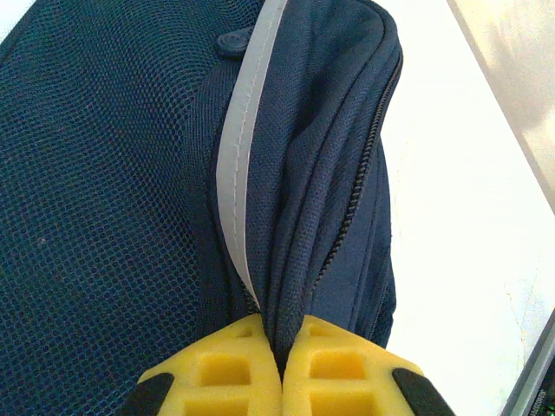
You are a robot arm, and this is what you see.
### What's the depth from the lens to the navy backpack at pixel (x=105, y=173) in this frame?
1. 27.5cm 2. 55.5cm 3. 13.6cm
3

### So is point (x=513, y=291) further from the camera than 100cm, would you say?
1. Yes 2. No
2

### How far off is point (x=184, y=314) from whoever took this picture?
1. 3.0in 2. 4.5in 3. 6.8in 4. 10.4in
2

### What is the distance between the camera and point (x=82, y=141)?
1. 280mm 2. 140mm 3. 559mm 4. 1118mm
2

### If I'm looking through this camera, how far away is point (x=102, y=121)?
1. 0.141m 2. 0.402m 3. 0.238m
1

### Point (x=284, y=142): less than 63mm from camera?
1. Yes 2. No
2

